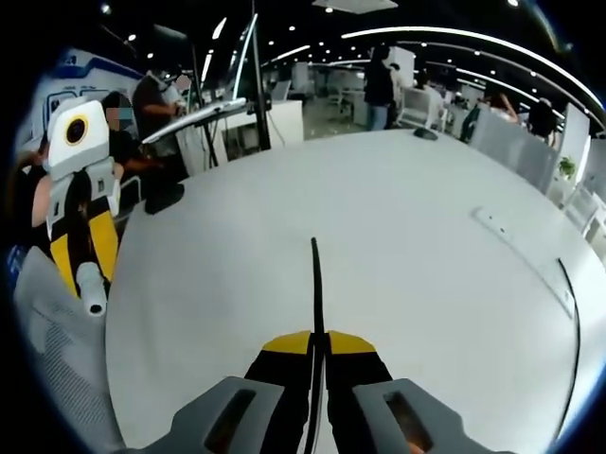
distance camera the surface at <347, 129>
Reply in plain English.
=> 3.24 meters from the camera.
distance camera the surface at <342, 145>
Reply in plain English.
=> 0.49 meters from the camera.
distance camera the surface at <360, 96>
Reply in plain English.
=> 3.04 meters from the camera.
distance camera the surface at <363, 161>
Reply in plain English.
=> 0.41 meters from the camera.
distance camera the surface at <383, 186>
Reply in plain English.
=> 0.32 meters from the camera.
distance camera the surface at <354, 110>
Reply in plain English.
=> 3.34 meters from the camera.
From where this photo was taken, how far away is the surface at <358, 112>? Reply in plain English.
=> I'd estimate 3.29 meters.
Estimate the real-world distance between the surface at <360, 96> and the surface at <354, 110>. Reply in plain English.
=> It comes to 0.34 meters.
